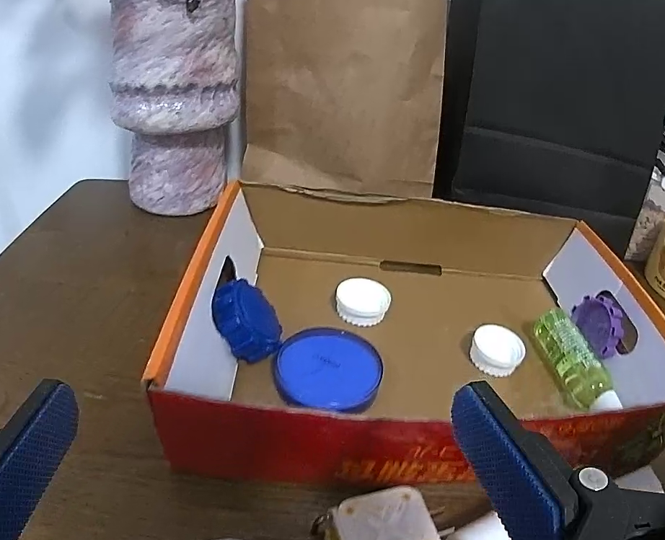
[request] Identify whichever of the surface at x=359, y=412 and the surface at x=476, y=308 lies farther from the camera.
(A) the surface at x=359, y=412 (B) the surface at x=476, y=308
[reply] (B) the surface at x=476, y=308
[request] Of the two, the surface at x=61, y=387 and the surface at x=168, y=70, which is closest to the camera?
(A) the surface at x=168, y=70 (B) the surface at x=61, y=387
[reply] (B) the surface at x=61, y=387
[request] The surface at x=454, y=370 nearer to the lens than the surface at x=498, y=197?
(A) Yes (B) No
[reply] (A) Yes
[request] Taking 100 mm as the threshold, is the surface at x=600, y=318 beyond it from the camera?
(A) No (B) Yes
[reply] (B) Yes
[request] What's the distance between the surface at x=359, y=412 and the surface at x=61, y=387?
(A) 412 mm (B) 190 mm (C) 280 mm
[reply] (B) 190 mm
